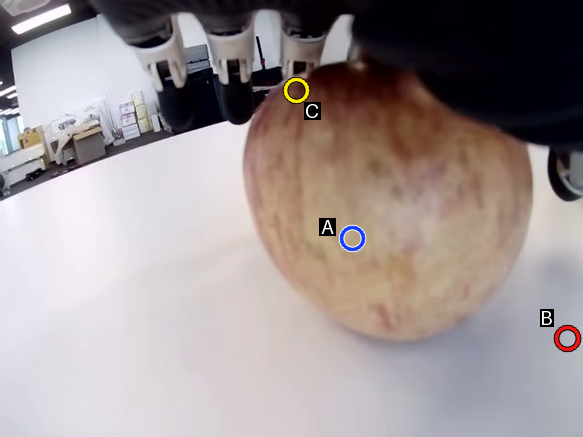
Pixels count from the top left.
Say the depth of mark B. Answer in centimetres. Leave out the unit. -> 7.8
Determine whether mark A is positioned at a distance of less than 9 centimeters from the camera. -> yes
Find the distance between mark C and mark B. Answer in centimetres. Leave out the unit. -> 9.7
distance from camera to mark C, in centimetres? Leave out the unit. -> 7.2
